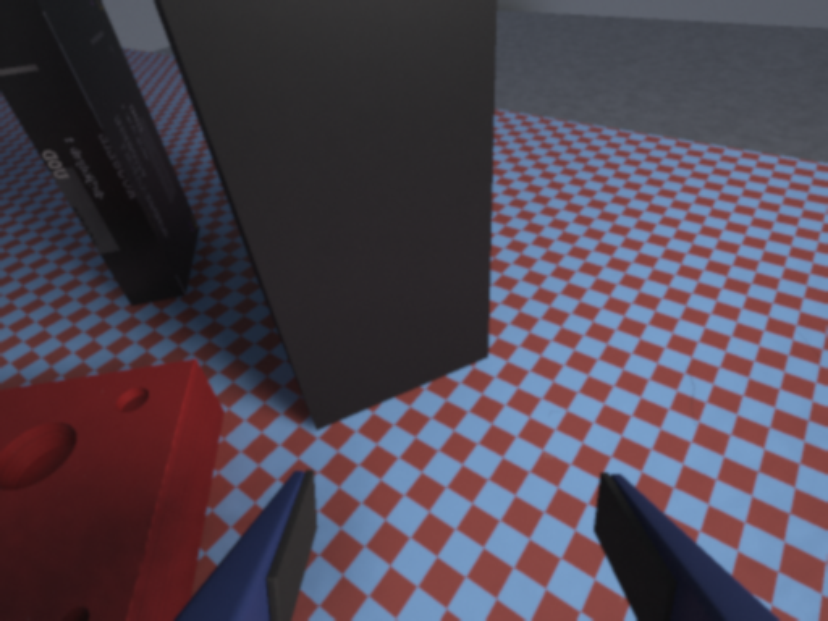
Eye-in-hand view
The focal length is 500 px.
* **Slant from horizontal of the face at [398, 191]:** 90 deg
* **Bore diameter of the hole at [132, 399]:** 1.5 cm
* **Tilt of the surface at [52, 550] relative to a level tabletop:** 0 deg
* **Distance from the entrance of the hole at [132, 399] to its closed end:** 0.6 cm
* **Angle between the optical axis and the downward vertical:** 49 deg
